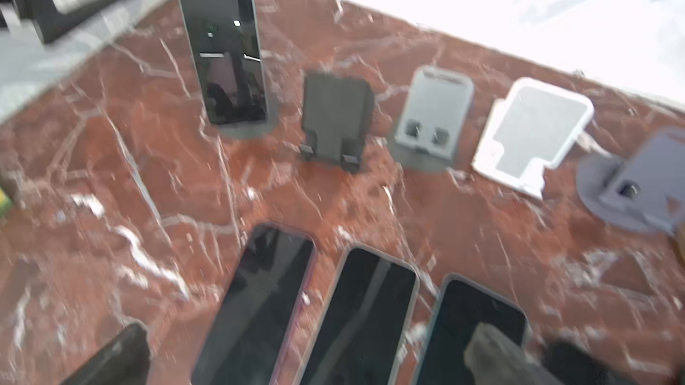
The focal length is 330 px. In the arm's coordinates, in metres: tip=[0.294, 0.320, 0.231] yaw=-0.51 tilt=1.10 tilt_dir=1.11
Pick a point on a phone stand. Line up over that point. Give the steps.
Phone stand: pixel (644, 192)
Where the gripper would land: (323, 384)
Gap right in the image ≈ 0.299 m
Gap up in the image ≈ 0.132 m
Image right, in the arm's axes = (cos(yaw), sin(yaw)) = (cos(-0.51), sin(-0.51)) = (0.873, -0.488)
Image up, in the arm's axes = (-sin(yaw), cos(yaw)) = (0.488, 0.873)
Move = gap right · image right + gap up · image up = 0.299 · (0.873, -0.488) + 0.132 · (0.488, 0.873) = (0.325, -0.031) m
Target = tip + move = (0.294, 0.320) + (0.325, -0.031) = (0.619, 0.289) m
Length of the move = √(0.325² + (-0.031)²) = 0.326 m
Lined up to begin with (within 0.02 m)? 0.326 ≥ 0.02, so no
